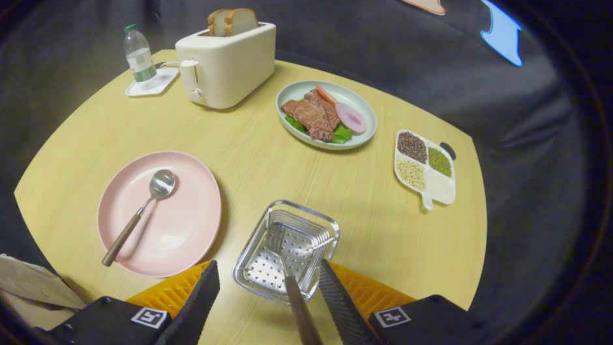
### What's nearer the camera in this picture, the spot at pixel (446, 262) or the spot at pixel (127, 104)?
Closer: the spot at pixel (446, 262)

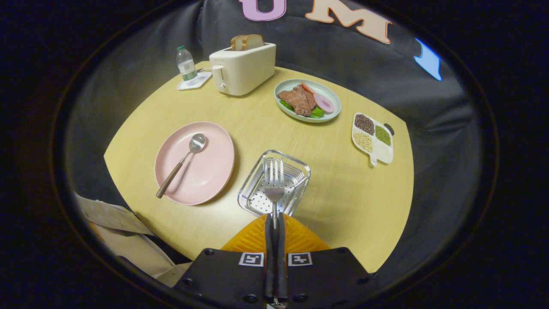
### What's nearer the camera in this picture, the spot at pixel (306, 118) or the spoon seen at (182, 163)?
Closer: the spoon seen at (182, 163)

